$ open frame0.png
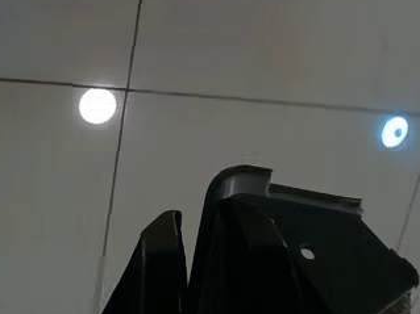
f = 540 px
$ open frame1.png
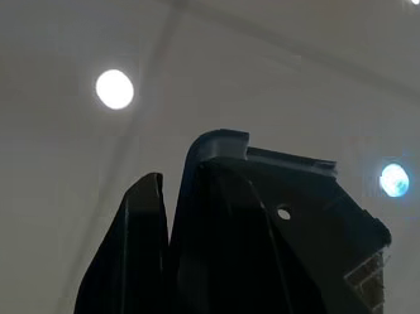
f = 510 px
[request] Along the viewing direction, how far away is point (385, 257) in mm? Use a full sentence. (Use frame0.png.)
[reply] The range from the camera to point (385, 257) is 127 millimeters.
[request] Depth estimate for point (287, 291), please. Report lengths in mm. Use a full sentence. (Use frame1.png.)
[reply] By my estimate, point (287, 291) is 78 millimeters from the camera.
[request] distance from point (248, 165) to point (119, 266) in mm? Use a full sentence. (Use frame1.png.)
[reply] Measured in 3D, the distance from point (248, 165) to point (119, 266) is 51 millimeters.
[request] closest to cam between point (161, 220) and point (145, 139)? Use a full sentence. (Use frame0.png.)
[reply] Of the two, point (161, 220) and point (145, 139), the one nearest the camera is point (161, 220).
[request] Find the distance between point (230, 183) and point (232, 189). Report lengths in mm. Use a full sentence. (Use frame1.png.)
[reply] Taking depth into account, point (230, 183) and point (232, 189) are 2 millimeters apart.
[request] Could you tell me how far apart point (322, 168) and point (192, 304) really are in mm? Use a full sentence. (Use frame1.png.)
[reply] The segment joining point (322, 168) and point (192, 304) has a length of 53 millimeters.
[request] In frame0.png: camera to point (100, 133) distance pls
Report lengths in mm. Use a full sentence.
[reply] From the lens, point (100, 133) is about 669 millimeters away.
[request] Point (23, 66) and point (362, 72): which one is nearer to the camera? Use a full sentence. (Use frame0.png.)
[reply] Of point (23, 66) and point (362, 72), the one in front from the camera's view is point (23, 66).
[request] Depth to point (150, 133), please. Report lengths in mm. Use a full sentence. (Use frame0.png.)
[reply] Measured from the camera, point (150, 133) is 704 millimeters away.
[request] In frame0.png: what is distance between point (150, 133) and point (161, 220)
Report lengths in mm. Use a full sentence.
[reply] The segment joining point (150, 133) and point (161, 220) has a length of 611 millimeters.
